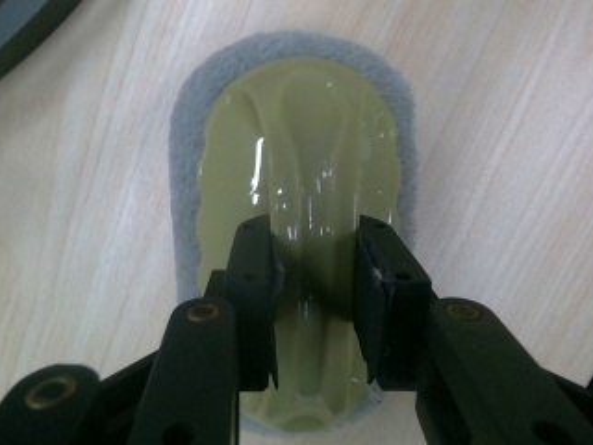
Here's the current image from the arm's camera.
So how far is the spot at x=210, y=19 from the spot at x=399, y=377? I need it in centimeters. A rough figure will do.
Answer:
13
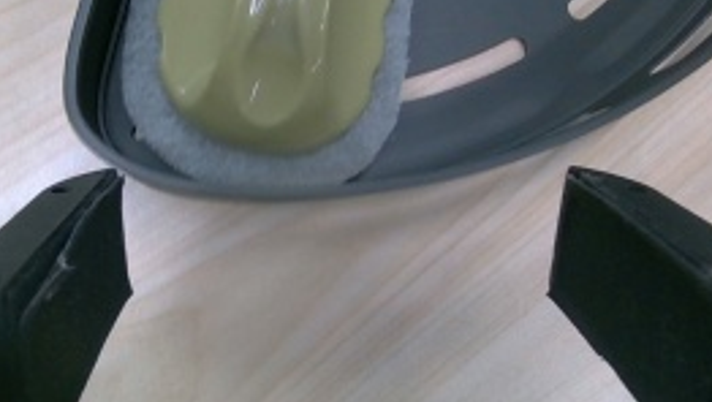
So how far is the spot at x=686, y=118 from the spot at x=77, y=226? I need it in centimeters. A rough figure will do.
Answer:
22
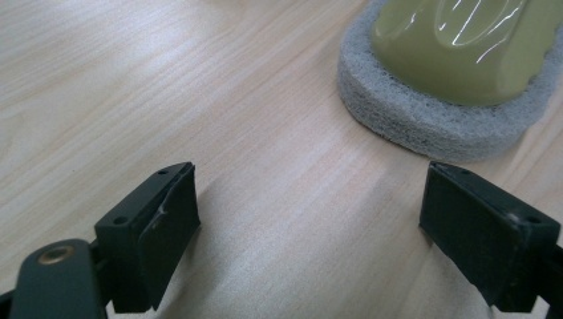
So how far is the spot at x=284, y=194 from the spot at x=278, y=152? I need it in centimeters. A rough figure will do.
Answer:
2
